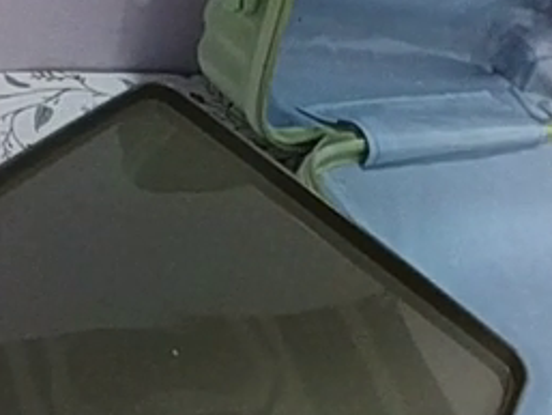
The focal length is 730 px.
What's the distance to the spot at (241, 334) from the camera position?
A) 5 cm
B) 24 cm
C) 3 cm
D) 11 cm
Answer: B
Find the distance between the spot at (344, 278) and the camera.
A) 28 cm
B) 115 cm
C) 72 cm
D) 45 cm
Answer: A
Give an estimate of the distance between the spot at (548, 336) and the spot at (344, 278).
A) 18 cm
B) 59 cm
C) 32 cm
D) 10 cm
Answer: C
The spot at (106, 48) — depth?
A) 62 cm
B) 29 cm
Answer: A
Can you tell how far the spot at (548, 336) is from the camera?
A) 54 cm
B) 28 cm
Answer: A
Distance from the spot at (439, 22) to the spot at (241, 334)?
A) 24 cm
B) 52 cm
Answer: B
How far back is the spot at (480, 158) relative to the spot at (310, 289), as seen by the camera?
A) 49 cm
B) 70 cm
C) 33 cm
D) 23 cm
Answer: C
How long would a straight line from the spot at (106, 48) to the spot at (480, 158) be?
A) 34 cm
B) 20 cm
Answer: A
